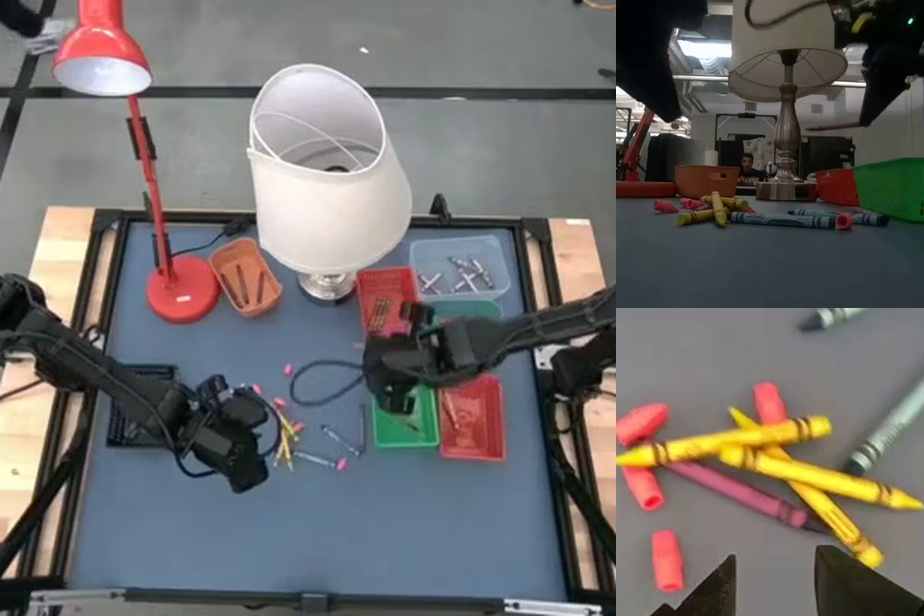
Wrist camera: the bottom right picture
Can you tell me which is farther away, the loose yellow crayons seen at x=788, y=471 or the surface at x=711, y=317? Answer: surface at x=711, y=317
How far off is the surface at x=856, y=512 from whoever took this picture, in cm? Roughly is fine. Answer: 20
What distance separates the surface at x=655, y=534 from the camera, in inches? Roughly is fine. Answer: 7
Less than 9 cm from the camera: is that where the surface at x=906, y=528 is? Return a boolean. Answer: false
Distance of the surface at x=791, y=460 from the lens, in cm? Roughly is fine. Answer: 19
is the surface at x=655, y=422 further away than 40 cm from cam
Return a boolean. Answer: false
